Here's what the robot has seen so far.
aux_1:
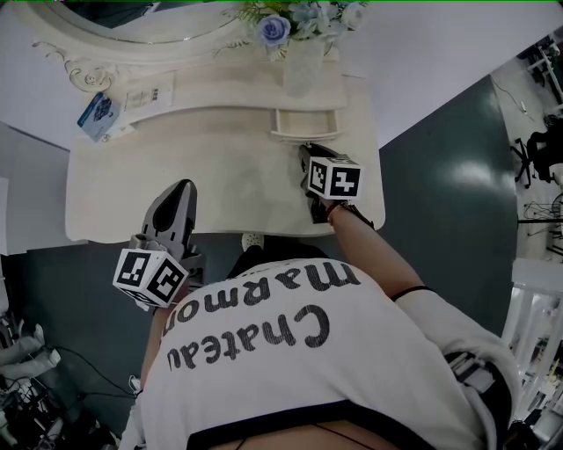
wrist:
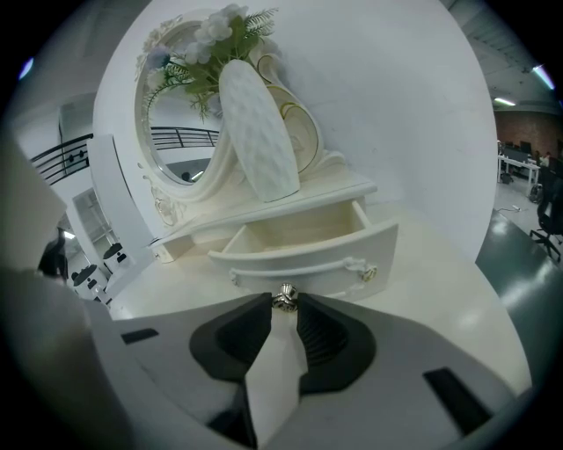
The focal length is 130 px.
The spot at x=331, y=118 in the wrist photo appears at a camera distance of 20.6 cm.
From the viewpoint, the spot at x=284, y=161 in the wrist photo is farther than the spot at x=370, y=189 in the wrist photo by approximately 3.4 cm.
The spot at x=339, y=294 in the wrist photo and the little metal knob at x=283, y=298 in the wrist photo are 5.6 cm apart.
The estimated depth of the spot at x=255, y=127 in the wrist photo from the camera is 12.4 cm.
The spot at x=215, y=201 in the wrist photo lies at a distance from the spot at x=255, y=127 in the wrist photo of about 26.8 cm.
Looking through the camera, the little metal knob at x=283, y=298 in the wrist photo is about 10.5 cm away.
